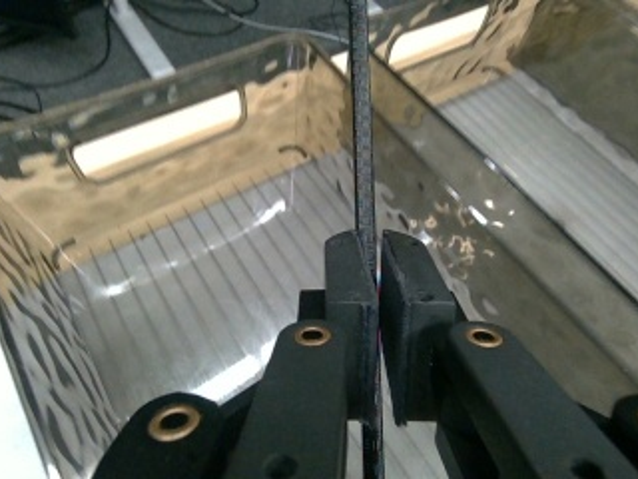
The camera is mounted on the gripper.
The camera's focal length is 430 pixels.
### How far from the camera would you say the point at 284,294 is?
21.7cm

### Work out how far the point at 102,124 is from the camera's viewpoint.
18.5cm

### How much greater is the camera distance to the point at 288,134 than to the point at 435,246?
6.0cm

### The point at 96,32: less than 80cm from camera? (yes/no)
no

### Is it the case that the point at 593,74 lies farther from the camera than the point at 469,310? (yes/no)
yes

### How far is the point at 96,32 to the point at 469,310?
147.7cm

